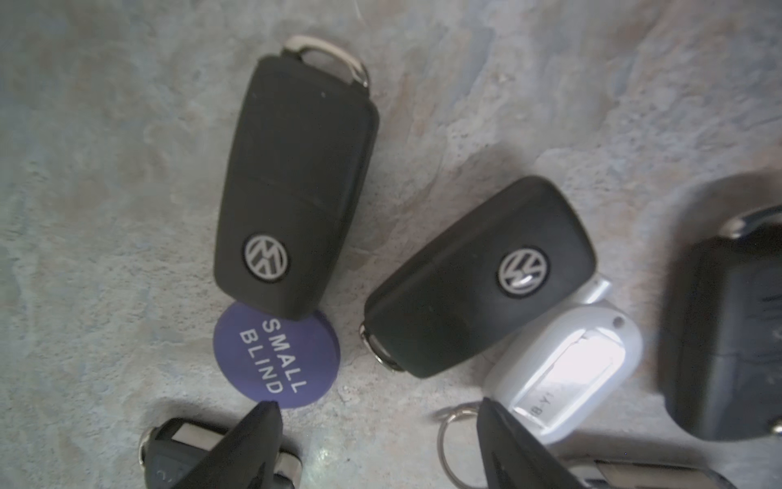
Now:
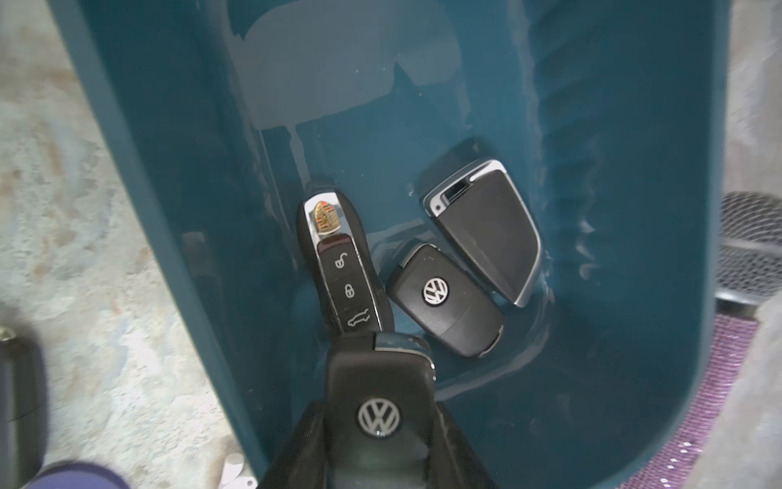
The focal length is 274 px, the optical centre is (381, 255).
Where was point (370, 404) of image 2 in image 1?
moved
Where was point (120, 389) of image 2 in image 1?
[470, 116]
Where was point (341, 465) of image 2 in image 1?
moved
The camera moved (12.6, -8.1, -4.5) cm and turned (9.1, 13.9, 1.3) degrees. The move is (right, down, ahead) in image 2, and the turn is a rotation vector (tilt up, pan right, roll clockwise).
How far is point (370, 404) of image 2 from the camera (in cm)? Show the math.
In image 1: it moved, so can't triangulate
Depth ≈ 7.3 cm
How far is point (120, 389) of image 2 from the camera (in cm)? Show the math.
In image 1: (470, 116)
Lens distortion: small, but non-square pixels can throw off triangulation
Depth ≈ 12.7 cm
